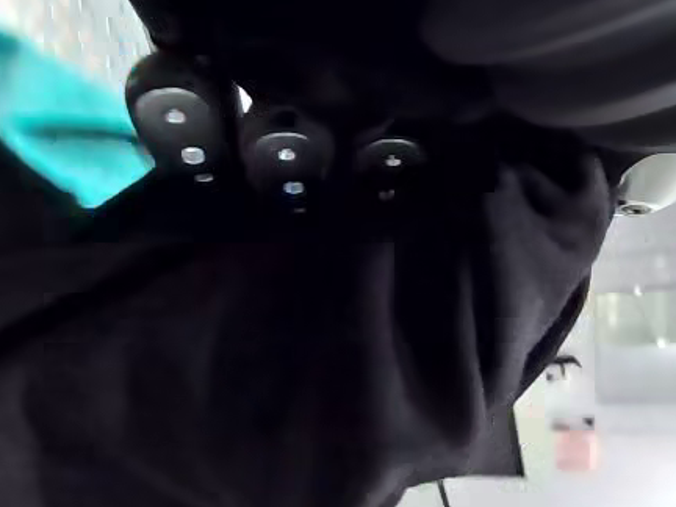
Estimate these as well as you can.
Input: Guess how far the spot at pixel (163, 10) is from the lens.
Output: around 7.6 cm
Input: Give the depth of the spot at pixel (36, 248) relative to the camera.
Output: around 10.1 cm
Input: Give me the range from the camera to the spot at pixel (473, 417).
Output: around 7.6 cm
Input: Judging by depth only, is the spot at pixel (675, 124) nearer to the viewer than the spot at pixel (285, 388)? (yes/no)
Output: yes
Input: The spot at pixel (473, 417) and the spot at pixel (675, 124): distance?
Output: around 5.3 cm
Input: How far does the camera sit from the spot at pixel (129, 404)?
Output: around 8.7 cm
